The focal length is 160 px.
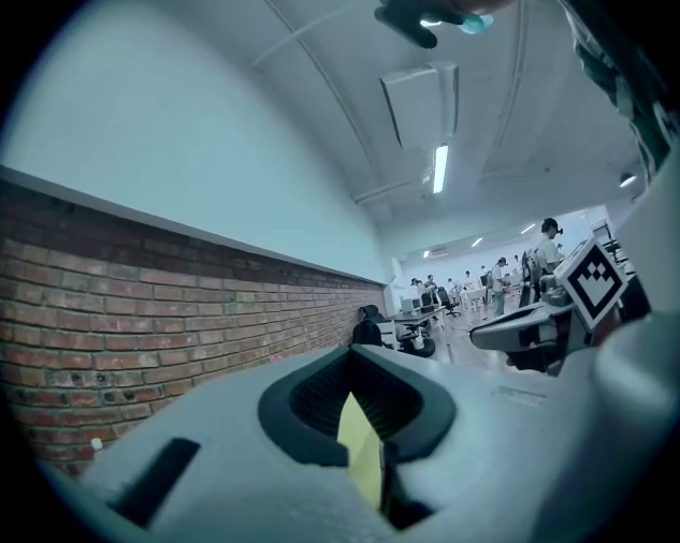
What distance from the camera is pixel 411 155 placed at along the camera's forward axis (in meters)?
2.214

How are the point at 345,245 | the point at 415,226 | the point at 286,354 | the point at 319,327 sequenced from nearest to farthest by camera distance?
1. the point at 286,354
2. the point at 319,327
3. the point at 345,245
4. the point at 415,226

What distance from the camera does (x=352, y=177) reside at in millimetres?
2495

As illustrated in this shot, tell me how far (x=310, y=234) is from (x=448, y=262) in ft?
17.622

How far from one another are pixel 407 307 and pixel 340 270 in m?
1.933

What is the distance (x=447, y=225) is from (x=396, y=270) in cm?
168.9

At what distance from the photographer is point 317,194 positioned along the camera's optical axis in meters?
1.396

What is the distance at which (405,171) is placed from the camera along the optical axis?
258.9cm

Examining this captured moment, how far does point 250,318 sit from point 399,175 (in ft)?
10.668

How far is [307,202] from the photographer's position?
47.75 inches

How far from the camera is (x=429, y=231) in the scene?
11.281ft

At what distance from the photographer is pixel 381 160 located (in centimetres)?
234.5

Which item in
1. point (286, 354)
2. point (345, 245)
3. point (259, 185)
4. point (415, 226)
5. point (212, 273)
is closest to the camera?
point (212, 273)

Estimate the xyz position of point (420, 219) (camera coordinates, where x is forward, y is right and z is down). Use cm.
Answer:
(353.5, 192.2, -124.1)

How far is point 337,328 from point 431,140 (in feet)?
7.580

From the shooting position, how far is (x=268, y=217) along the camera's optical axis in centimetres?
80.8

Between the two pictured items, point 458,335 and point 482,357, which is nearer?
point 482,357

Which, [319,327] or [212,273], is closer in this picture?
[212,273]

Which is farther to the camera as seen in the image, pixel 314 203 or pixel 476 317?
pixel 476 317

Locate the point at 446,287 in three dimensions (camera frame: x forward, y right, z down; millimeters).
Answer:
(4869, 3559, 541)

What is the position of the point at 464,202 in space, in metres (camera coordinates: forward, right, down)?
(3.096, 2.948, -1.630)

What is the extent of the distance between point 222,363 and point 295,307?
568 mm

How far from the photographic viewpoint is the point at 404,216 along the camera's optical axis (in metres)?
3.687
